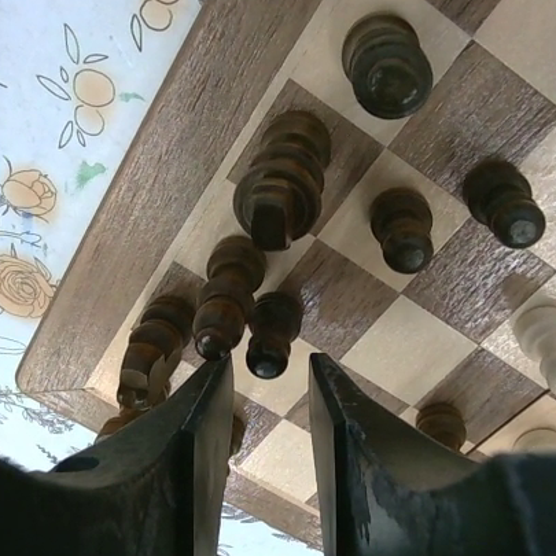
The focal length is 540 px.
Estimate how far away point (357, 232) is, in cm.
14.9
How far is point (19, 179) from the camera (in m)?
0.18
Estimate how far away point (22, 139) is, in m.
0.17
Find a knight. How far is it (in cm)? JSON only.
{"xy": [279, 179], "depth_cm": 9.5}
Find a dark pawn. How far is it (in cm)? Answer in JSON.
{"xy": [271, 334], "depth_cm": 14.4}
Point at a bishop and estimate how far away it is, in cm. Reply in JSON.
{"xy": [227, 293], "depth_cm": 13.0}
